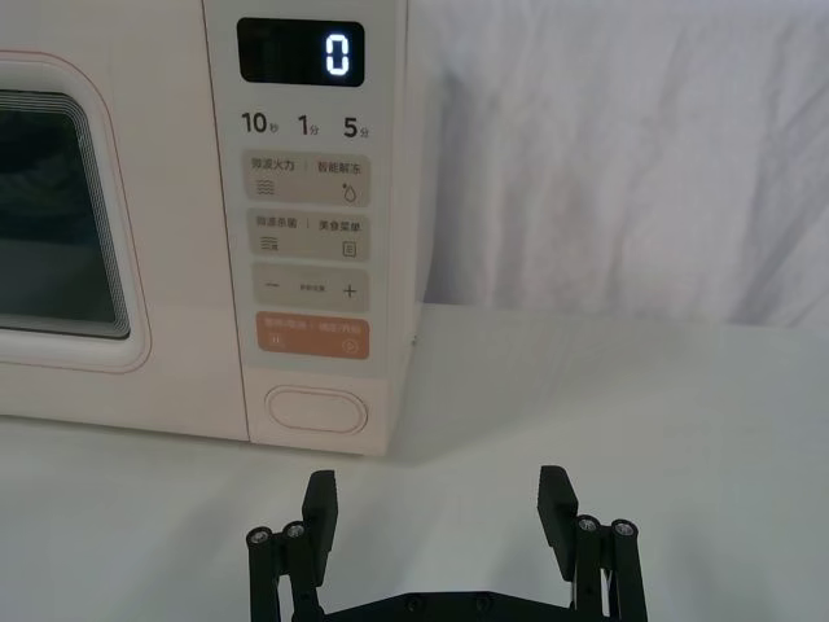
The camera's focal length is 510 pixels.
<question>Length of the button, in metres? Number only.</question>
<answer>0.056</answer>
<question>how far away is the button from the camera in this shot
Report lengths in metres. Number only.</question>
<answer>0.280</answer>
